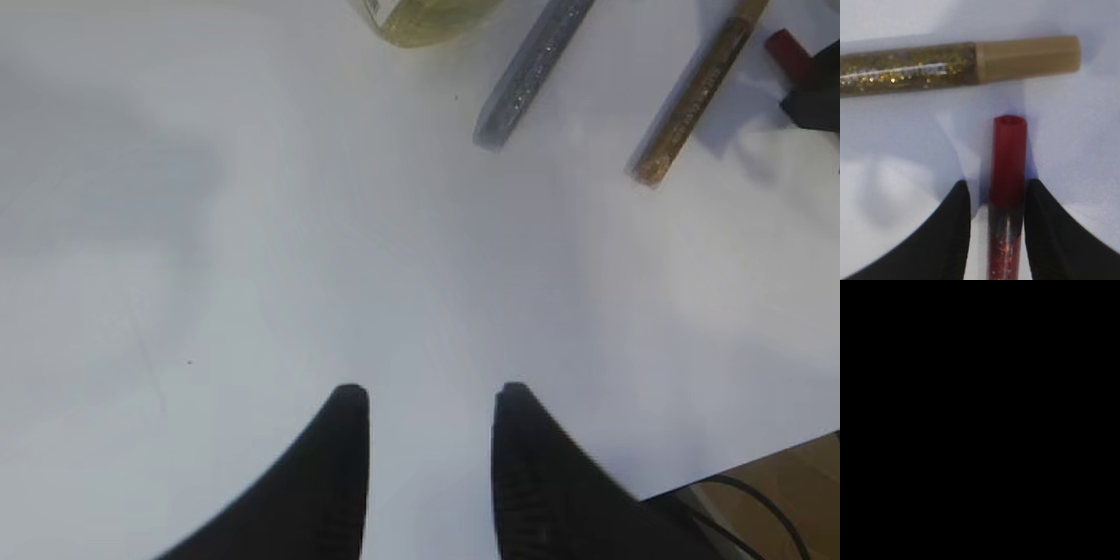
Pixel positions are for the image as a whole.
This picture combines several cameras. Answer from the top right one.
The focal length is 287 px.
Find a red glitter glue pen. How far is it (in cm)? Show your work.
Position in the image: (1007, 168)
Edges: (989, 196), (1023, 198)
Size in the image = sqrt((1023 - 989)^2 + (198 - 196)^2) = 34 px
Real size ≈ 1.3 cm
Distance = focal length * real size / size in the image = 287 * 1.3 / 34 = 11.0 cm
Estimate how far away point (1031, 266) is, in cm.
10.8
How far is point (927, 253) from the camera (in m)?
0.070
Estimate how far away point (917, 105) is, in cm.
10.7
